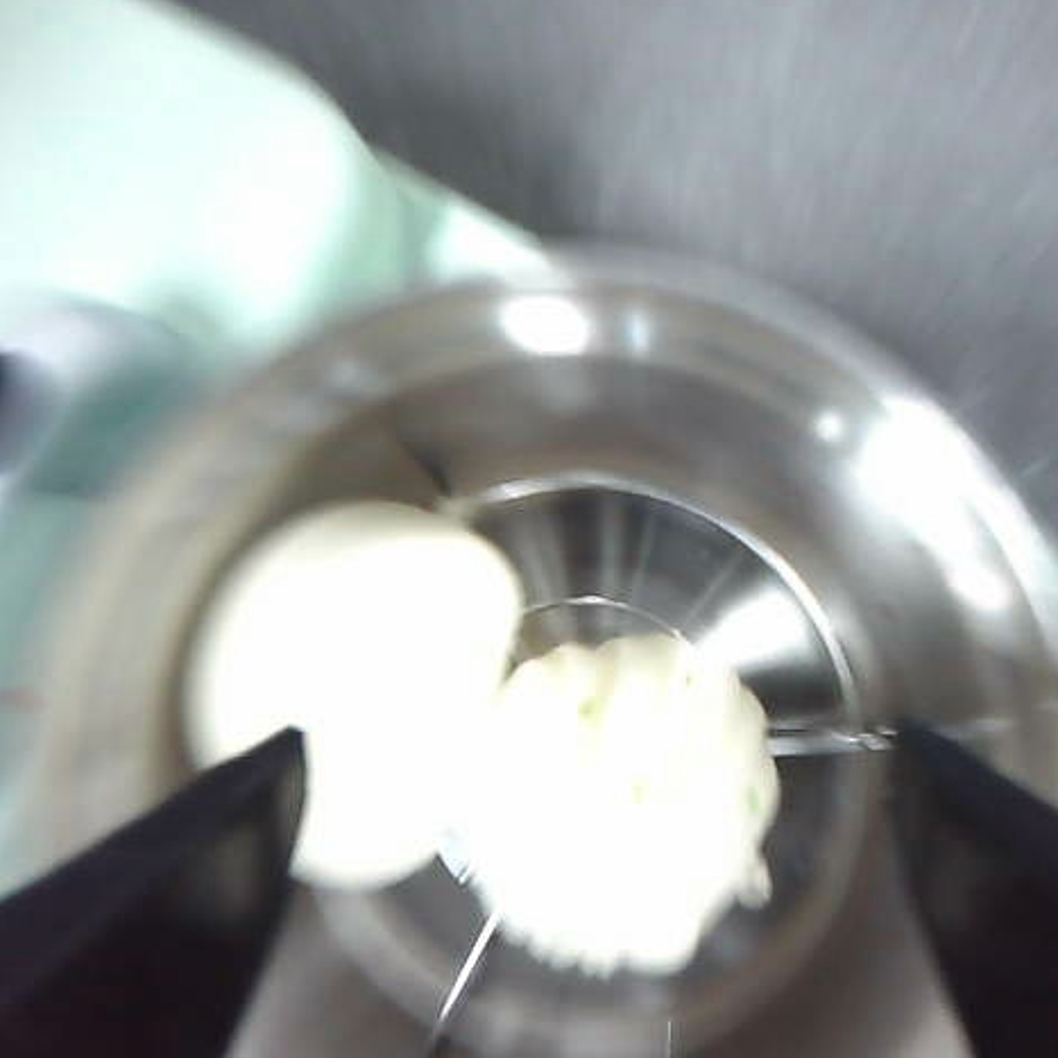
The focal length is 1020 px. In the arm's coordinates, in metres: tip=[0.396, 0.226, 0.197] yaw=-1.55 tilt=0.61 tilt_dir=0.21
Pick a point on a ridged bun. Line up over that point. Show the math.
Ridged bun: at (635, 796)
Where the gripper would land: (632, 753)
Gap right in the picture ≈ 0.000 m
Gap up in the picture ≈ -0.006 m
Picture right, in the arm's axes = (cos(yaw), sin(yaw)) = (cos(-1.55), sin(-1.55)) = (0.021, -1.000)
Picture up, in the arm's axes = (-sin(yaw), cos(yaw)) = (1.000, 0.021)
Move = gap right · picture right + gap up · picture up = 0.000 · (0.021, -1.000) + (-0.006) · (1.000, 0.021) = (-0.006, 0.000) m
Target = tip + move = (0.396, 0.226) + (-0.006, 0.000) = (0.390, 0.226) m
Length of the move = √((-0.006)² + 0.000²) = 0.006 m
Already lined up (within 0.02 m)? 0.006 < 0.02, so yes
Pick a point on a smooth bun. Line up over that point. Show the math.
Smooth bun: at (361, 671)
Where the gripper would land: (632, 753)
Gap right in the picture ≈ -0.042 m
Gap up in the picture ≈ 0.012 m
Picture right, in the arm's axes = (cos(yaw), sin(yaw)) = (cos(-1.55), sin(-1.55)) = (0.021, -1.000)
Picture up, in the arm's axes = (-sin(yaw), cos(yaw)) = (1.000, 0.021)
Move = gap right · picture right + gap up · picture up = -0.042 · (0.021, -1.000) + 0.012 · (1.000, 0.021) = (0.011, 0.042) m
Target = tip + move = (0.396, 0.226) + (0.011, 0.042) = (0.407, 0.268) m
Length of the move = √(0.011² + 0.042²) = 0.043 m
Already lined up (within 0.02 m)? 0.043 ≥ 0.02, so no
